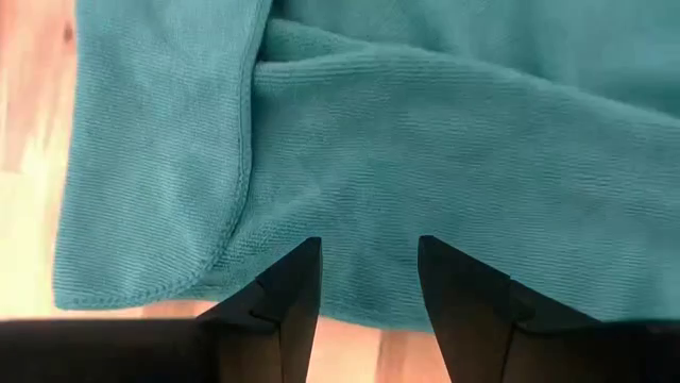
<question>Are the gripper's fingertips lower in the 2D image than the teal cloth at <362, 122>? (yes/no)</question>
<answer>Yes.</answer>
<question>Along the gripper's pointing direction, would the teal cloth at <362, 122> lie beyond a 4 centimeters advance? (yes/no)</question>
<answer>No.</answer>
